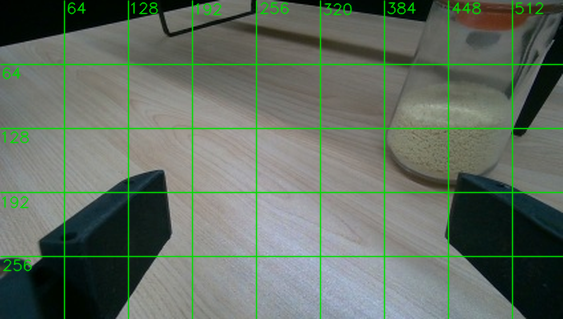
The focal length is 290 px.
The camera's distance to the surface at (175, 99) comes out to 27.4 cm.
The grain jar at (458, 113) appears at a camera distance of 15.6 cm.
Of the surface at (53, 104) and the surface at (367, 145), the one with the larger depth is the surface at (53, 104).
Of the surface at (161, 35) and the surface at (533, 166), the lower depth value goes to the surface at (533, 166).
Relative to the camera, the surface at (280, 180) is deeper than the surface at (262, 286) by 5.6 cm.
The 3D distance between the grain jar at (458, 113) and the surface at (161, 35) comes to 44.6 cm.
